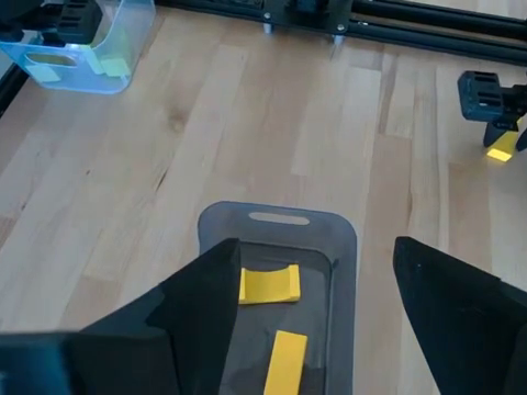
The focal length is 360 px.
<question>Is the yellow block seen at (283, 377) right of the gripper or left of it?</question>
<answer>Left.</answer>
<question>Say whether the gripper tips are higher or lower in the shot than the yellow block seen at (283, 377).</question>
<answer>Higher.</answer>
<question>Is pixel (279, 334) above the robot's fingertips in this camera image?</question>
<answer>No.</answer>
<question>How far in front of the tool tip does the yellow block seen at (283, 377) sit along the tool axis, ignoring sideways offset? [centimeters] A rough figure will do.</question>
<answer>Approximately 14 cm.</answer>
